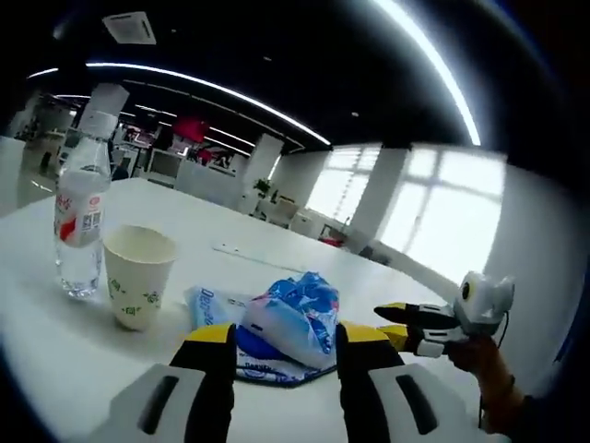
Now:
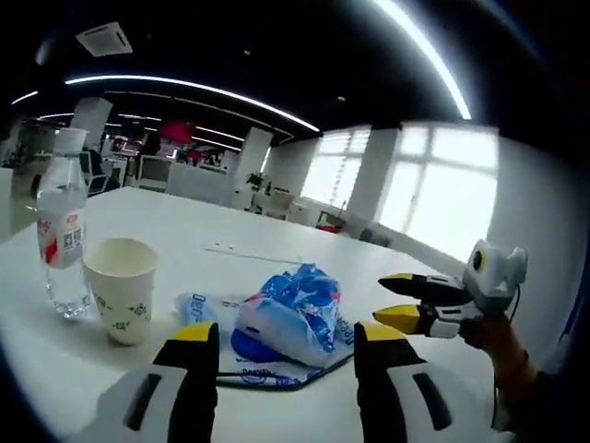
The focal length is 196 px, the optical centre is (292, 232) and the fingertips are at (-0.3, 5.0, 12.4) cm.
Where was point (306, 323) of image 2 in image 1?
[309, 325]
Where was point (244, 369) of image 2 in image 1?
[247, 363]
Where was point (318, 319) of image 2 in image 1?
[319, 323]
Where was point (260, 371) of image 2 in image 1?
[261, 366]
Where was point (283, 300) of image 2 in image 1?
[290, 301]
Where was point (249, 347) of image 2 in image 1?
[252, 344]
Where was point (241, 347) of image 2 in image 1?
[245, 343]
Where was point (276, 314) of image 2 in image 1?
[281, 314]
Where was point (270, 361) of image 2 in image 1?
[271, 358]
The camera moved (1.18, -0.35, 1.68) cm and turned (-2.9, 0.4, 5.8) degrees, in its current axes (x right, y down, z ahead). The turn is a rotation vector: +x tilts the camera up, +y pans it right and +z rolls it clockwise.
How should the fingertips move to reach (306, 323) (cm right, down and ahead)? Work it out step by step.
Match in image 1: (309, 325)
Lens distortion: small
Corrected for the turn = (309, 325) rotated by (2.9, -0.4, -5.8) degrees = (316, 311)
Disparity in y = 311 − 323 = -12 px
Pixels from centre = 311 − 232 = 79 px
Depth = (focal length × move down − pixels from centre × move ahead) / disparity = (196 × (-0.35) − 79 × 1.68) / (-12) = (-68.6 − 132.72) / (-12) = -201.32 / (-12) = 16.8 cm
Right of the camera ≈ 1.3 cm
Down from the camera ≈ 8.4 cm
From the fingertips = (right, down, depth) − fingertips = (1.3, 8.4, 16.8) − (-0.3, 5.0, 12.4) = (1.6, 3.4, 4.4) cm
Between the fingers? no
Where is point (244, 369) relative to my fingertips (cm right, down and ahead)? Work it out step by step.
Match in image 1: (247, 363)
Lens distortion: too large to triangulate
Depth ≈ 13.8 cm
Right of the camera ≈ -4.2 cm
Down from the camera ≈ 12.1 cm
From the fingertips = (right, down, depth) − fingertips = (-4.2, 12.1, 13.8) − (-0.3, 5.0, 12.4) = (-3.9, 7.1, 1.4) cm
Between the fingers? no
